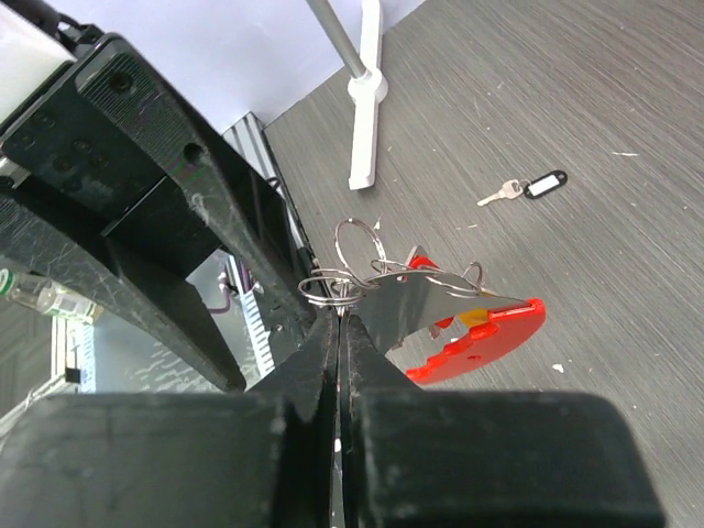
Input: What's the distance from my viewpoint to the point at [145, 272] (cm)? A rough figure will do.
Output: 19 cm
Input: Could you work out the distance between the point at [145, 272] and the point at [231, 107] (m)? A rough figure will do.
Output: 0.69 m
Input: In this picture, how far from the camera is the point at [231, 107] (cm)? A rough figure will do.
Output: 79 cm
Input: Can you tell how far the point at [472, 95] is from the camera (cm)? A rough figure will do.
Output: 58 cm
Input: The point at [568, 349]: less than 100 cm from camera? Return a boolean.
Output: true
